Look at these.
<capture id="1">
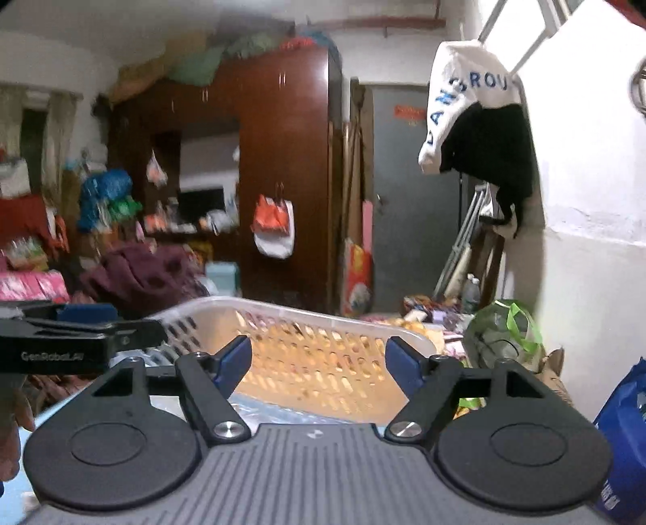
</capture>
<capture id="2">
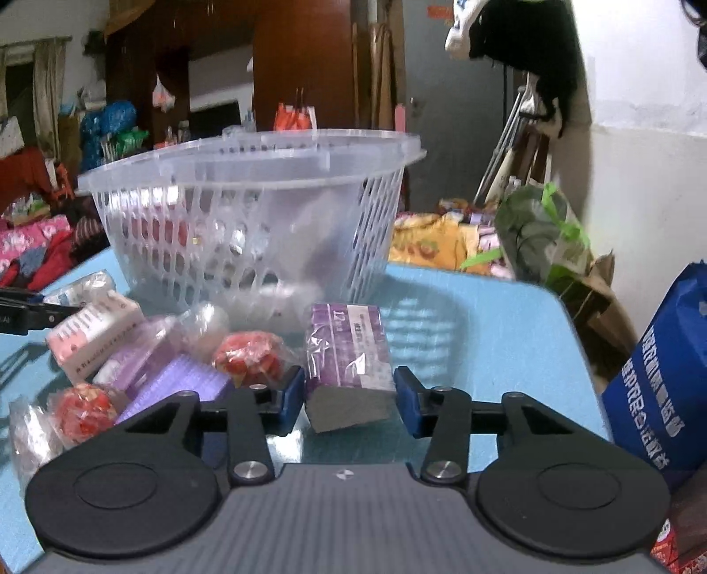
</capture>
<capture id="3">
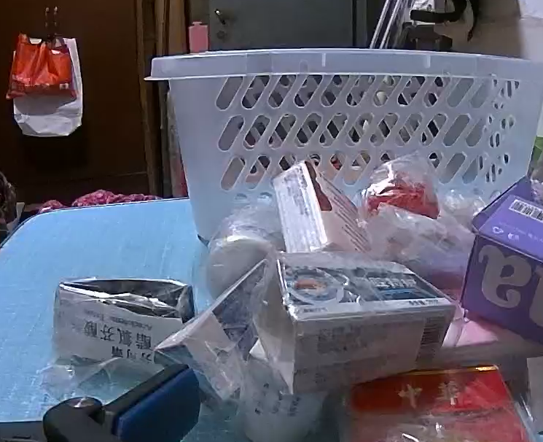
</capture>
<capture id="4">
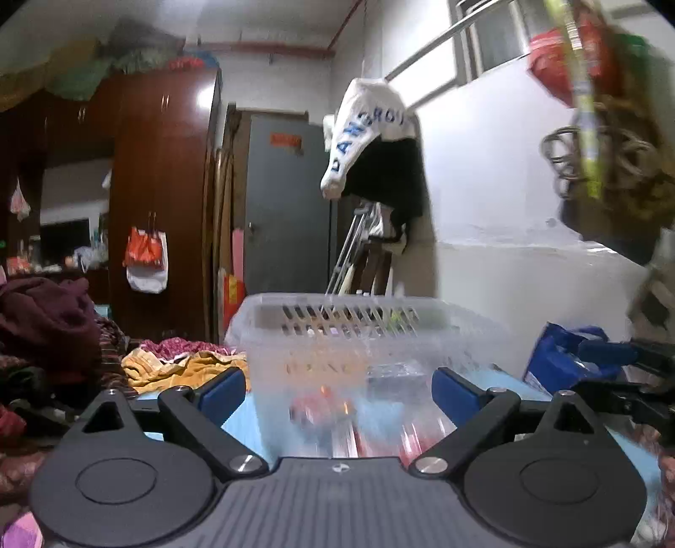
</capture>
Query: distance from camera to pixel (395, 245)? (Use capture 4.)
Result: 1.52m
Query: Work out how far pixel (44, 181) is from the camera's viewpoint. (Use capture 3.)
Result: 2.43m
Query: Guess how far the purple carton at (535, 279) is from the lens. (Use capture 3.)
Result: 0.18m
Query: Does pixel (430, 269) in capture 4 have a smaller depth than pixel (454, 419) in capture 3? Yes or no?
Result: no
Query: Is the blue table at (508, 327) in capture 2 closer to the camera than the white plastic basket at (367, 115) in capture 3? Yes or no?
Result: yes
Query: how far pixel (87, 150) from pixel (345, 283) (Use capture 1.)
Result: 3.45m
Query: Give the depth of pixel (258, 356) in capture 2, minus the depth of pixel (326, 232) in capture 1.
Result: -2.21m
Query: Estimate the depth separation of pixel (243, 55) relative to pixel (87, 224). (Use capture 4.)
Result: 0.32m
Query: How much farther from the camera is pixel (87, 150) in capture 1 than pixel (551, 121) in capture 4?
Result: 1.97m
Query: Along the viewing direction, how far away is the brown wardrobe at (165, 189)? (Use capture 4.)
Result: 2.00m
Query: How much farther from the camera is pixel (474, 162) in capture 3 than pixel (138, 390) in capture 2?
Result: 0.21m
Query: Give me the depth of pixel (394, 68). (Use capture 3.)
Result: 0.32m
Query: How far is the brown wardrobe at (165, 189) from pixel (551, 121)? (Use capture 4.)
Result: 2.36m
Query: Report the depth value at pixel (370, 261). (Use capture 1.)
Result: 2.60m
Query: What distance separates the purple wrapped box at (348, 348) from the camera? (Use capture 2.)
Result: 0.14m
